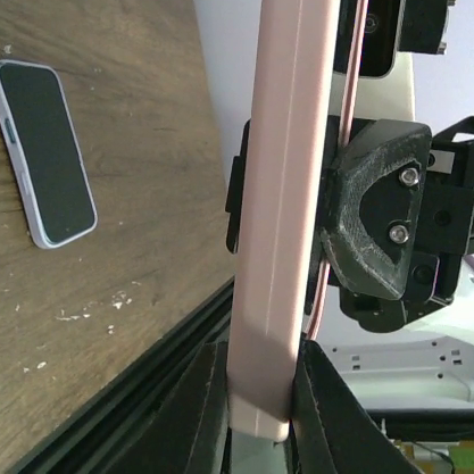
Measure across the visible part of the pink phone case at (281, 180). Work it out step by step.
Physical size ~ 1.2 cm
Opposite edges: (245, 177), (318, 185)
Size in the image = sqrt((318 - 245)**2 + (185 - 177)**2) = 73 px
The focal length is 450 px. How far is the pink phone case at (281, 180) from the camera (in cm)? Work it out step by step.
Distance = focal length * physical size / size in the image = 450 * 1.2 / 73 = 7.4 cm
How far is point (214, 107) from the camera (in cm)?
85.5
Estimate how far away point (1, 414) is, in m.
0.31
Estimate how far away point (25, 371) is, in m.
0.33
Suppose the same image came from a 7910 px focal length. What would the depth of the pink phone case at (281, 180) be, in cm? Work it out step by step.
Distance = focal length * physical size / size in the image = 7910 * 1.2 / 73 = 130.0 cm
